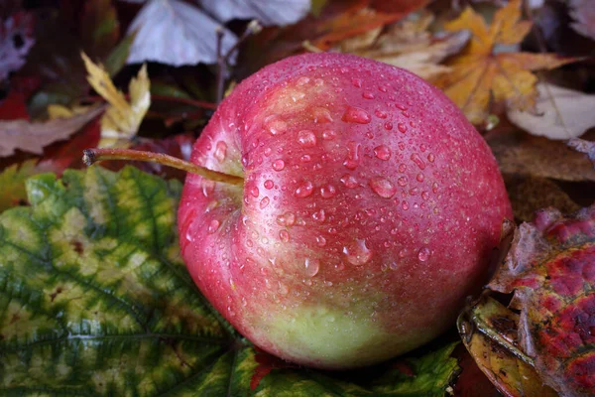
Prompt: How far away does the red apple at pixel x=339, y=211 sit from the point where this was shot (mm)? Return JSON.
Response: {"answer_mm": 168}

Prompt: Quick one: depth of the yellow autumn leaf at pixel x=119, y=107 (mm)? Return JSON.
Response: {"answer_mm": 244}

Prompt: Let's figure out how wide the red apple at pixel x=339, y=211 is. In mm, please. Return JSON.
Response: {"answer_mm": 69}

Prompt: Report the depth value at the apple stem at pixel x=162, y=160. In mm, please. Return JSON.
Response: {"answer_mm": 181}

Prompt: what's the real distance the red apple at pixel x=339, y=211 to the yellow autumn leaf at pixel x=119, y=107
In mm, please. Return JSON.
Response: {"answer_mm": 102}

